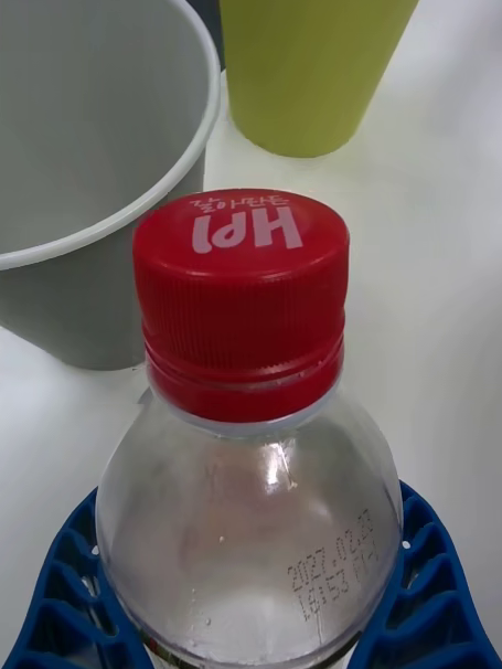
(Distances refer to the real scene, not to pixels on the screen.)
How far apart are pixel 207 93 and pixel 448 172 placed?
14.93 inches

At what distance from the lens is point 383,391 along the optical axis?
1.290 feet

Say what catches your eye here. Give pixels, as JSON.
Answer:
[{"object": "red cap", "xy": [242, 278]}]

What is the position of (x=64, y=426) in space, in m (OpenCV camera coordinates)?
(-0.158, 0.078, 0.366)

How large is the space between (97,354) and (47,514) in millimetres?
136

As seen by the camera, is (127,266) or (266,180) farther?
(266,180)

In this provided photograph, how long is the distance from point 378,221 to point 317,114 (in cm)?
12.6

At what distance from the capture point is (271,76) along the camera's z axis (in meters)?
0.399

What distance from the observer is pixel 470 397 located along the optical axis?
395mm

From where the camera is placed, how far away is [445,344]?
41.3 cm

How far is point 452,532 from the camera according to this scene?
13.85 inches

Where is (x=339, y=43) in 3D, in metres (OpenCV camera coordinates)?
(0.073, -0.241, 0.356)

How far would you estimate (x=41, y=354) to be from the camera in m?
0.385

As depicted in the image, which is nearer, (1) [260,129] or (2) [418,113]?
(1) [260,129]

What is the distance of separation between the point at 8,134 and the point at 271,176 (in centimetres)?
25.7

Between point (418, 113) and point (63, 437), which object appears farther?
point (418, 113)

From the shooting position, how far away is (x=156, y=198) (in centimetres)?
18.6

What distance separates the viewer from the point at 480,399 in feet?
1.298
